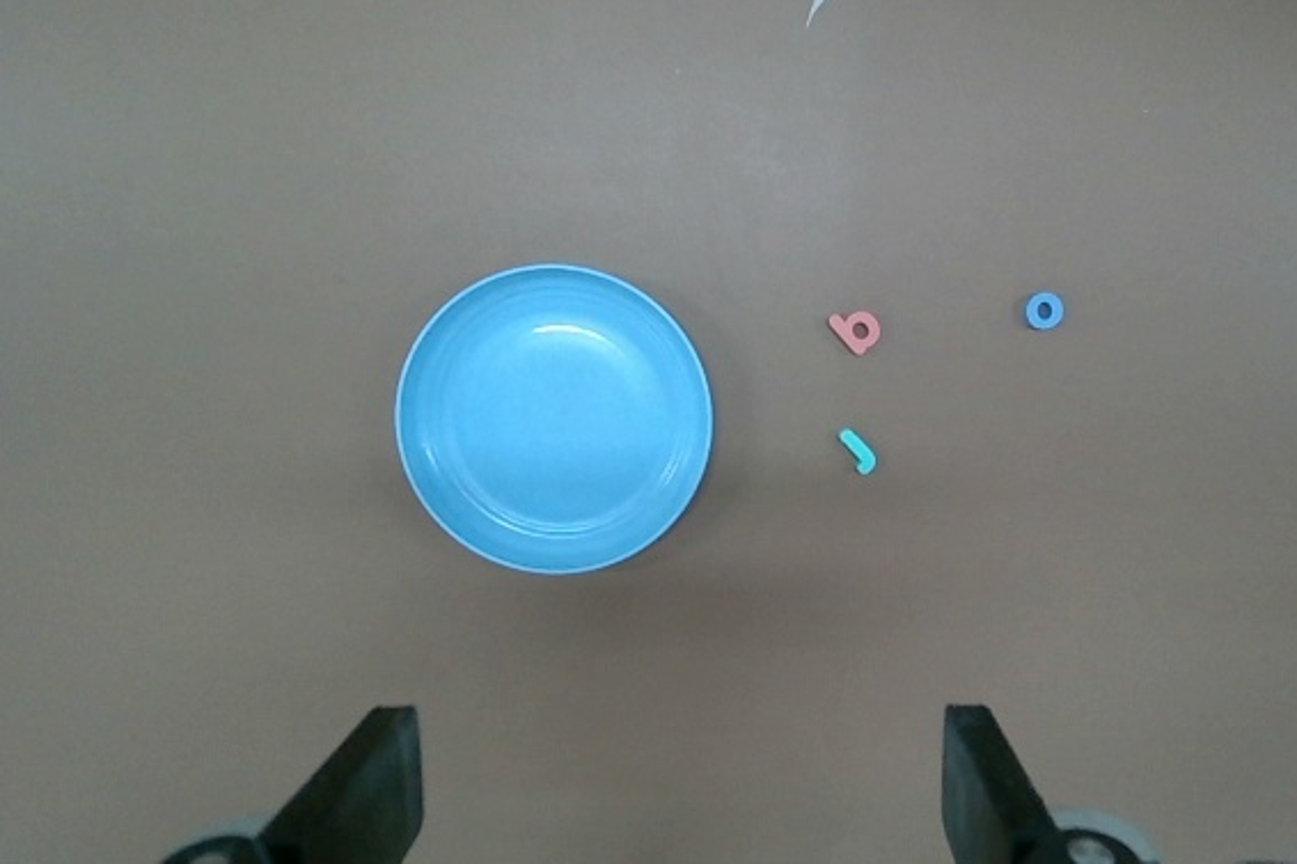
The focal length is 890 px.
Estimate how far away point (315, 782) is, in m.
0.123
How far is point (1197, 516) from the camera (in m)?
0.621
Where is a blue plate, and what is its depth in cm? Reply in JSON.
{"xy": [553, 390], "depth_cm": 58.0}
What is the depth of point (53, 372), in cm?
56.4
